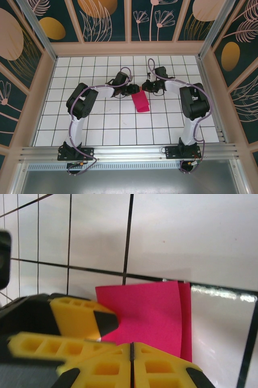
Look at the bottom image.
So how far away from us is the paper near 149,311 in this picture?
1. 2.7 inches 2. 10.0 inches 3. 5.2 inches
3
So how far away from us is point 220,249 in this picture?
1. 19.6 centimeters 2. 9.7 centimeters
2
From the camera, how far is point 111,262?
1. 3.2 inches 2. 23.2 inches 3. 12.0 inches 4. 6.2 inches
4
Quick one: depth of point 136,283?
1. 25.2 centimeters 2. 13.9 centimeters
2
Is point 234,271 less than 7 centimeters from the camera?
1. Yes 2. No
2
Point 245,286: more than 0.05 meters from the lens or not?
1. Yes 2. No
1
